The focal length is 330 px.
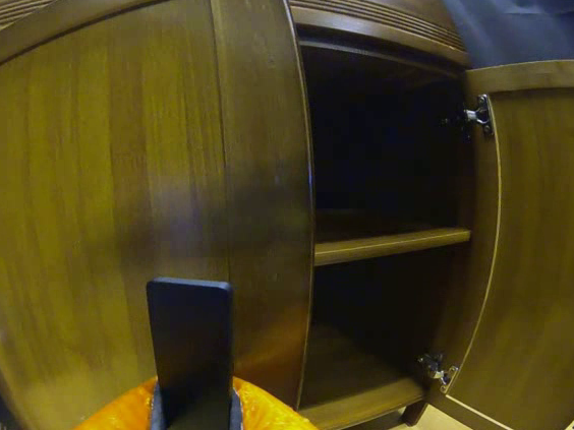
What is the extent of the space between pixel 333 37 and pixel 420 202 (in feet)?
0.89

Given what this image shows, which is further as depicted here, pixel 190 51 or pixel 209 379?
pixel 190 51

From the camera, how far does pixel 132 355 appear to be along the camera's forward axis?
156mm

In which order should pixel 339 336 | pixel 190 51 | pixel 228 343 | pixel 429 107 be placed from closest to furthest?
pixel 228 343 < pixel 190 51 < pixel 429 107 < pixel 339 336

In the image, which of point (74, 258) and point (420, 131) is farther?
point (420, 131)

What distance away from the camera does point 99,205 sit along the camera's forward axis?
0.470ft

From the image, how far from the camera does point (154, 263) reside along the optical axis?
147 mm

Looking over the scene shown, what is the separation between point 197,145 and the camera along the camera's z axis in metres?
0.14

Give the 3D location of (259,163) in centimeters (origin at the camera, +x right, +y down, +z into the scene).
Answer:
(-1.1, -2.5, 13.8)

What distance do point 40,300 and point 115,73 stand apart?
15.7 centimetres

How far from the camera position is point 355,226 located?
378 millimetres

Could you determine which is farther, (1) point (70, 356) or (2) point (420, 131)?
(2) point (420, 131)

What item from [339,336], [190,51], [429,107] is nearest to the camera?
[190,51]

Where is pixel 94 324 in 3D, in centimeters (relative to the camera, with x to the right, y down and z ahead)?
(-10.7, 7.2, 15.2)

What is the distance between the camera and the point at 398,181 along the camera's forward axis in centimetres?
46.8

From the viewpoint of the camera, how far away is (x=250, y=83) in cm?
13.3

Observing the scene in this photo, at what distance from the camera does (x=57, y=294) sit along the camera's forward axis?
0.482 ft

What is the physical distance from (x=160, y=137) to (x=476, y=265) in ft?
1.22

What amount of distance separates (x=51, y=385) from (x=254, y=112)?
25.1cm

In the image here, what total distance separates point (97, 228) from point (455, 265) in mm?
397

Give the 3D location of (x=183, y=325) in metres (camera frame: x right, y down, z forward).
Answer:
(-0.034, 0.043, 0.101)

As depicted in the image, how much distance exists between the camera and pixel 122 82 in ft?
0.45

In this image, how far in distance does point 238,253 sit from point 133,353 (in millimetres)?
96
